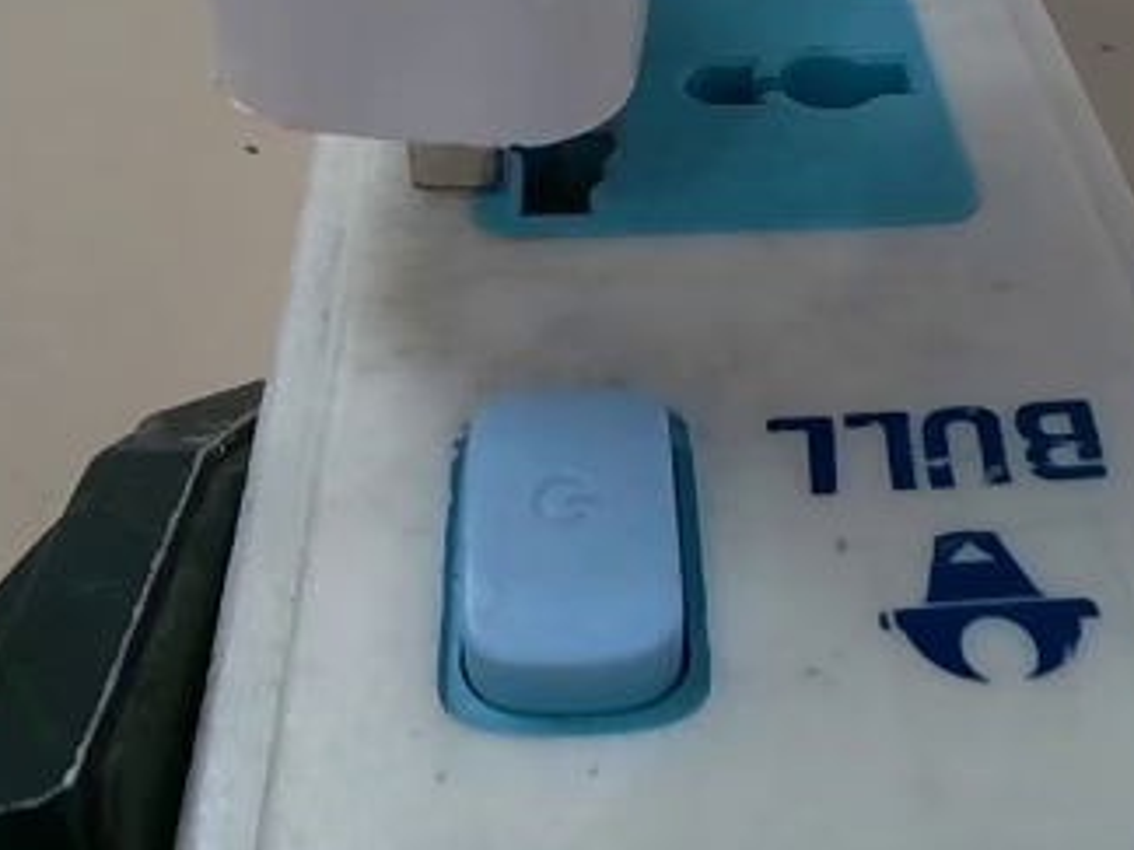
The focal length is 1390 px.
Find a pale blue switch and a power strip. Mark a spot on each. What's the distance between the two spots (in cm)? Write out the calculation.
Pale blue switch: at (568, 512), depth ≈ 6.9 cm
Power strip: at (943, 407), depth ≈ 7.5 cm
Offset in the image plane ≈ 2.1 cm
Depth offset = 7.5 - 6.9 = 0.6 cm
Total distance = √(offset in the image plane² + depth offset²) = √(2.1² + 0.6²) = 2.2 cm
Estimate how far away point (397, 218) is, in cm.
8.8
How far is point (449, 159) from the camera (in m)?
0.09
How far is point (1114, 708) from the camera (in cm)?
6.3
